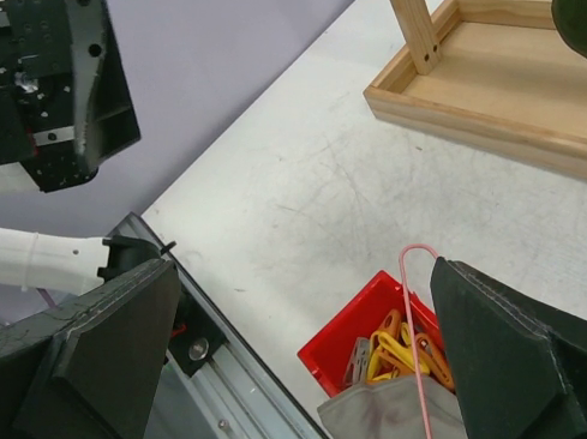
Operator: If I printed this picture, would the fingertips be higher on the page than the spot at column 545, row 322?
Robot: yes
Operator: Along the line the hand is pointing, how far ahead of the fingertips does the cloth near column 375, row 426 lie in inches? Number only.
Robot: 1.1
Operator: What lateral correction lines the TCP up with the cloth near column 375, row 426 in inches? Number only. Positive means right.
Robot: +2.4
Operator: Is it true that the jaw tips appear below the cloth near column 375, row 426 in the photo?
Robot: no
